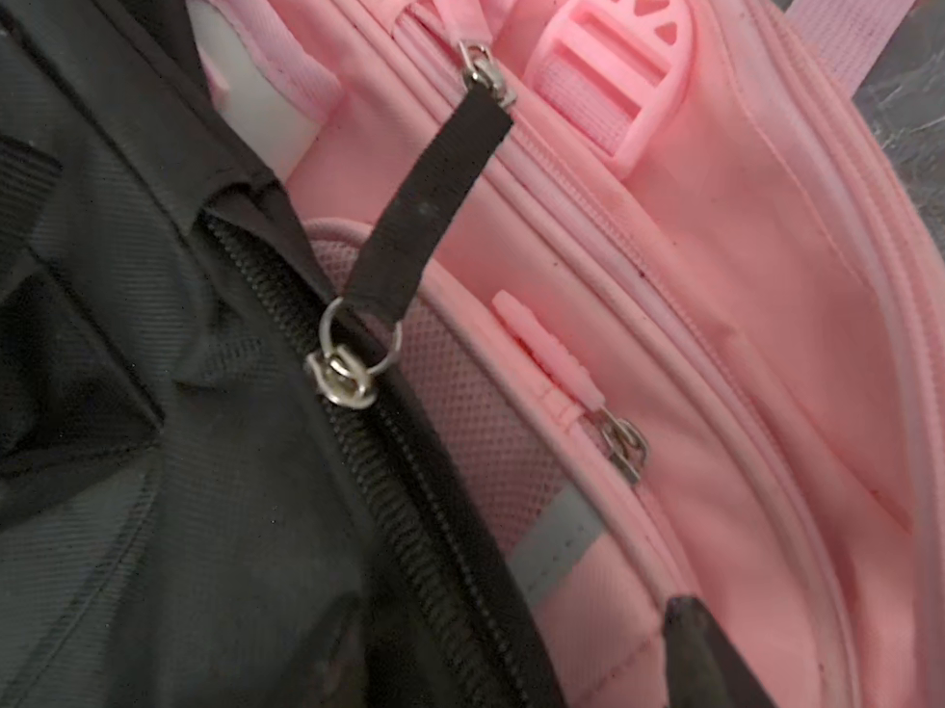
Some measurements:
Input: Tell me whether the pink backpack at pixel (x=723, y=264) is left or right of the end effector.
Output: right
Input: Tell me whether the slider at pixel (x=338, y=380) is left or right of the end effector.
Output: left
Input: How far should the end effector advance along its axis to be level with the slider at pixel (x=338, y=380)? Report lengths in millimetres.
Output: approx. 24 millimetres
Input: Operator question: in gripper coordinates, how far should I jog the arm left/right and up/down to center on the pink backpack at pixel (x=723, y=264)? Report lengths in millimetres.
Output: 45 millimetres right, 27 millimetres up
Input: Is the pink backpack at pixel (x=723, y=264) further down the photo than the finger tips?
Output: no
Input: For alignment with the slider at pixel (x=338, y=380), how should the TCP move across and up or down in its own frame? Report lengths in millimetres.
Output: 28 millimetres left, 26 millimetres up
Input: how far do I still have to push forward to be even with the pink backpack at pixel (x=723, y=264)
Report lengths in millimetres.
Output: approx. 61 millimetres
